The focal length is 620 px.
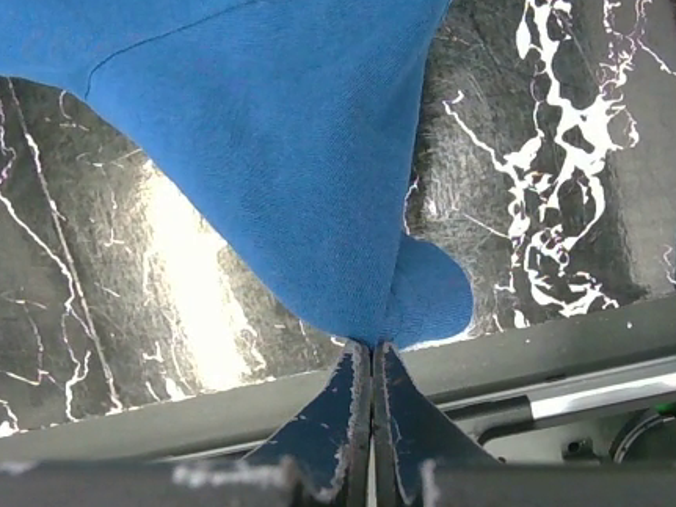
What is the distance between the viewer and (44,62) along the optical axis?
28.0cm

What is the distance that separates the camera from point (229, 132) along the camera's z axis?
254mm

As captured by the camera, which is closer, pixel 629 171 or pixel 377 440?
pixel 377 440

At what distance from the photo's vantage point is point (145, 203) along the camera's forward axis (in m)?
0.319

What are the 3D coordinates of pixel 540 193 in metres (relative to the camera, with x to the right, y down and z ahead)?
(0.101, -0.030, 0.302)

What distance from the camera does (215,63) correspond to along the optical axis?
266 millimetres

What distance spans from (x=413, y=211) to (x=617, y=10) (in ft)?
0.439

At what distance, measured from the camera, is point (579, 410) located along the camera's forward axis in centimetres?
32.0

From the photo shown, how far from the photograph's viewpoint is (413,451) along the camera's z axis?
0.081 meters

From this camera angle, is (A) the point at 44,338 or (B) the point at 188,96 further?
(A) the point at 44,338

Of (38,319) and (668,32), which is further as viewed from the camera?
(38,319)

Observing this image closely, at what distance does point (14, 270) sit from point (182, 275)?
0.291 feet

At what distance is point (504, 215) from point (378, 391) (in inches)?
8.50

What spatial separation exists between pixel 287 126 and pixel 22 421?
23.6 centimetres

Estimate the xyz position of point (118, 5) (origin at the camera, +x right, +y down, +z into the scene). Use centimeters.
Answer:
(-9.4, -10.7, 27.4)

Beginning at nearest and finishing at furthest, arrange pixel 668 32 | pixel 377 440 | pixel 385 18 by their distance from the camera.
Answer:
pixel 377 440 < pixel 385 18 < pixel 668 32

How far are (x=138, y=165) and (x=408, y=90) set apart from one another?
145 mm

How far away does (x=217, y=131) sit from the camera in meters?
0.256

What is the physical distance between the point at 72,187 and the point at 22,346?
9.3cm

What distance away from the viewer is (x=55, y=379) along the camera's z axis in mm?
342

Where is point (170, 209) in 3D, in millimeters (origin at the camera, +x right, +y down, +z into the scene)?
(-85, -22, 318)

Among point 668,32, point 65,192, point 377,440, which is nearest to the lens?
point 377,440

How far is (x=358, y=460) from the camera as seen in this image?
8.0cm
